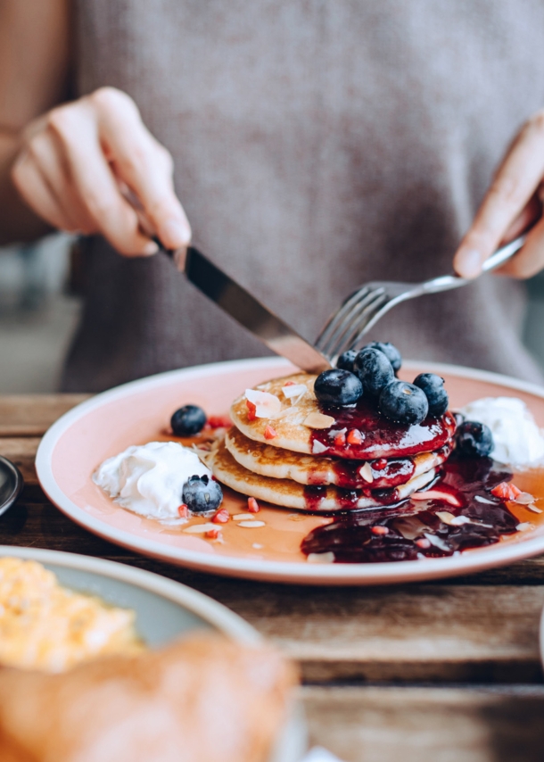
> what is distance of the silver fork to the camera
[centimetres] Round it.
46
> For this image, determine the depth of the blueberry at (403,402). [centimetres] Round it.
37
> Please compare the silver knife and the pancake at (302,492) and say which is nearer to the camera.
pancake
> Estimate, in the real 3D scene, the distance from the stack of pancake at (325,450) to the blueberry at (403,402). [centimetres] Round it.
3
> camera to the stack of pancake at (325,450) distance pls
[centimetres] Round it.
37
